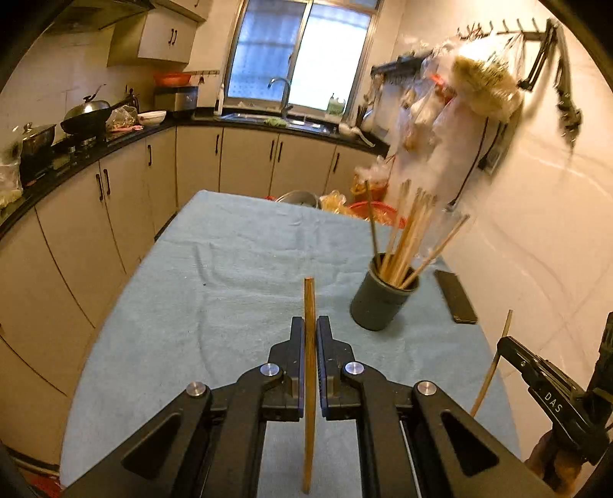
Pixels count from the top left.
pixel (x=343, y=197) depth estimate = 104.5 cm
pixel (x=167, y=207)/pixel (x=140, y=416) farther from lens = pixel (x=167, y=207)
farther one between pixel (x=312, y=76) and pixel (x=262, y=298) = pixel (x=312, y=76)
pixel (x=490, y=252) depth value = 52.6 cm
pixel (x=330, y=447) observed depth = 20.6 cm
